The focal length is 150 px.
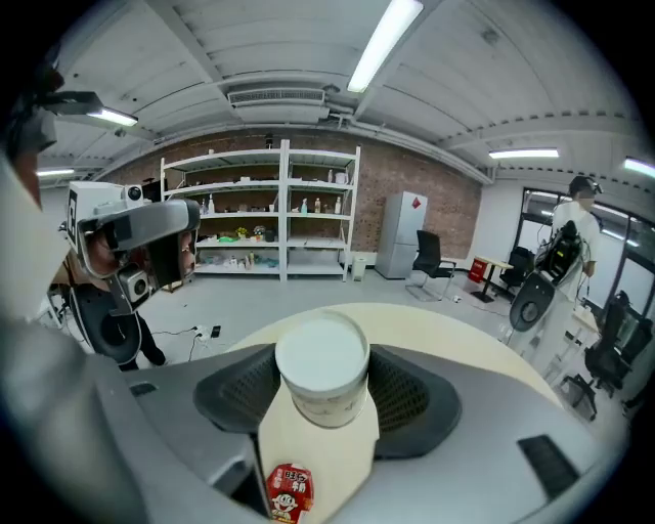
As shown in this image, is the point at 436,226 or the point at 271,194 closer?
the point at 271,194

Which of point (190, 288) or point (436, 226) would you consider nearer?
point (190, 288)

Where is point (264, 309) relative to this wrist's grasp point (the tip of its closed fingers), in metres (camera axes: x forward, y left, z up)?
(1.617, 0.688, -0.446)

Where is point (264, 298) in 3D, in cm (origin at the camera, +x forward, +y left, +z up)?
(194.3, 77.6, -41.0)

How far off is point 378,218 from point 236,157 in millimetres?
2615

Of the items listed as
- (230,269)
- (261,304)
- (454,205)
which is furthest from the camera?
(454,205)

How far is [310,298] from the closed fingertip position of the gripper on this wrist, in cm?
196.9

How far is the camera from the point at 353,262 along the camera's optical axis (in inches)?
102.69

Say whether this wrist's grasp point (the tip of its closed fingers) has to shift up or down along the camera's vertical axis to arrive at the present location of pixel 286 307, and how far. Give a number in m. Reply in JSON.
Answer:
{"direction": "down", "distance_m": 0.434}

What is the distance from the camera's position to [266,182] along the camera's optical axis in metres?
1.827

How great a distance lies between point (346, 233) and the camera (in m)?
2.803

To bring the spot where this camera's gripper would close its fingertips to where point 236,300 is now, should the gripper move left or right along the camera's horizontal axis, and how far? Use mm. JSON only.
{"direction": "left", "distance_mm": 1107}

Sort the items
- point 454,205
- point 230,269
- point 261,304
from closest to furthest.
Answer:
point 261,304
point 230,269
point 454,205

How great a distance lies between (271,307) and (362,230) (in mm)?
2165

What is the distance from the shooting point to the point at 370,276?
283.7 centimetres

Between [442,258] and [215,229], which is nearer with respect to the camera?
[215,229]

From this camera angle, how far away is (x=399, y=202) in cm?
228.7

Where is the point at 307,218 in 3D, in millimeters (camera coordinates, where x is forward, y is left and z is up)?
(2664, 289, 857)

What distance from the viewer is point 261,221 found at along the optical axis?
249.7cm

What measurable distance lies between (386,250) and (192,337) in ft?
10.140

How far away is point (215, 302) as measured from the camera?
171.9cm

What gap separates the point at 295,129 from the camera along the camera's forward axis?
6.989ft

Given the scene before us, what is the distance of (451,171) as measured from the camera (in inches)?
104.33

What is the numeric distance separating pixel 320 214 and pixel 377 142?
190.6 cm

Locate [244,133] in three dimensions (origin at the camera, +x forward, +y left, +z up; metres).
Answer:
(2.016, 1.379, 2.311)

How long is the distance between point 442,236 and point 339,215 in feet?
9.579

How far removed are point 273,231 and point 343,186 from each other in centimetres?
118.1
